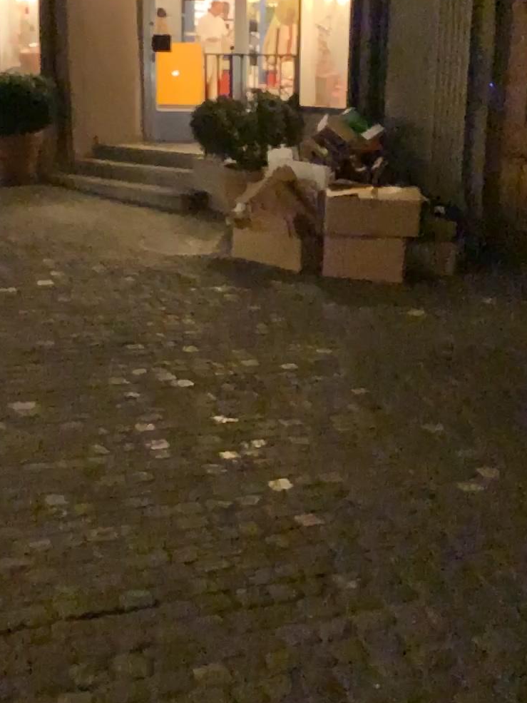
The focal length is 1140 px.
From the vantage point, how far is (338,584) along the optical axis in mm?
3066

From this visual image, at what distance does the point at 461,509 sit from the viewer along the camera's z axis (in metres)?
3.60

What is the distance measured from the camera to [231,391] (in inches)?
184

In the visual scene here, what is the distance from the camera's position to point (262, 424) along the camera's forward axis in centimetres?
431

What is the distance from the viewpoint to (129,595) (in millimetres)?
2953

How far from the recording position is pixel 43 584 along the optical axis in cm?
298

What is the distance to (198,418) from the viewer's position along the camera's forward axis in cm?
433

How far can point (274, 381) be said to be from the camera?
15.9ft
